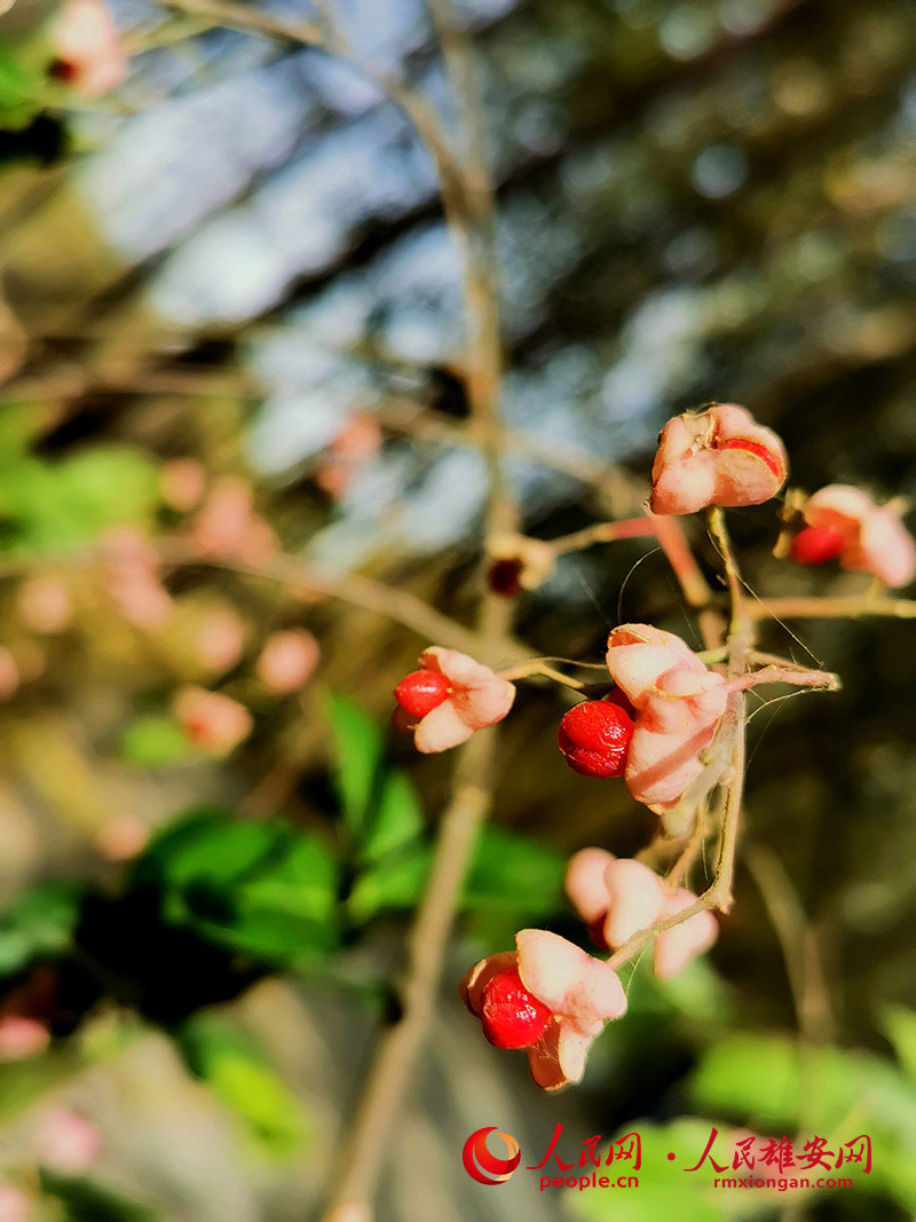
The overall length of the pale pink petal-like husk located at (712, 464) works out to 0.011 meters.
The camera sees the red berry located at (597, 736) at a depth of 0.094 meters.
Seen from the camera, the green leaf located at (487, 883) lies at a depth of 0.178 meters.
